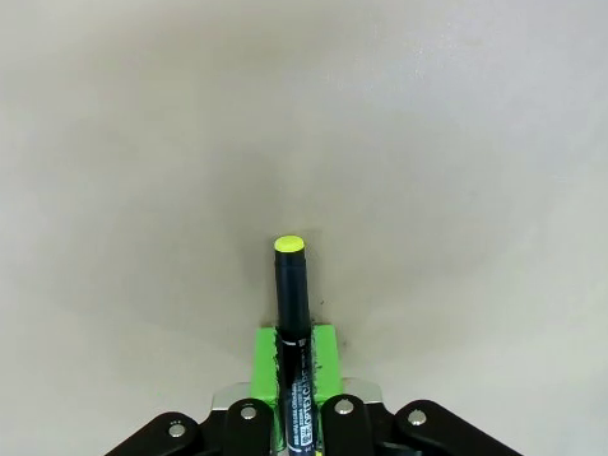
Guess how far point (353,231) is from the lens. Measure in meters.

Approximately 0.146 meters

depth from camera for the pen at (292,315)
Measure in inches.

Approximately 5.6 inches

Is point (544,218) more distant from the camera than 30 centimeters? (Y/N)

N

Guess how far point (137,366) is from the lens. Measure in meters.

Approximately 0.164 meters

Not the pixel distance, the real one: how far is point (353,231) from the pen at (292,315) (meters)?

Approximately 0.033 meters

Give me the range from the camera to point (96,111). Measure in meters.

Approximately 0.131 meters

